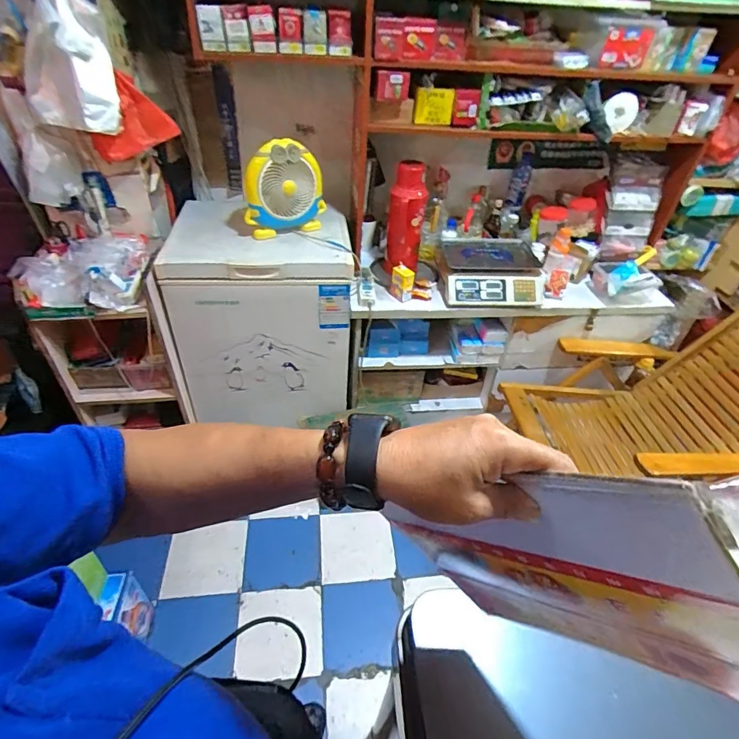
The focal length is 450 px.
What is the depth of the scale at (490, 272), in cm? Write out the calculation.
Edge pixels: (440, 272), (542, 272)
Physical span ≈ 37.4 cm
Apparent span = 542 − 440 = 102 px
Depth = focal length × physical span ÷ apparent span = 450 × 37.4 ÷ 102 = 165.0 cm
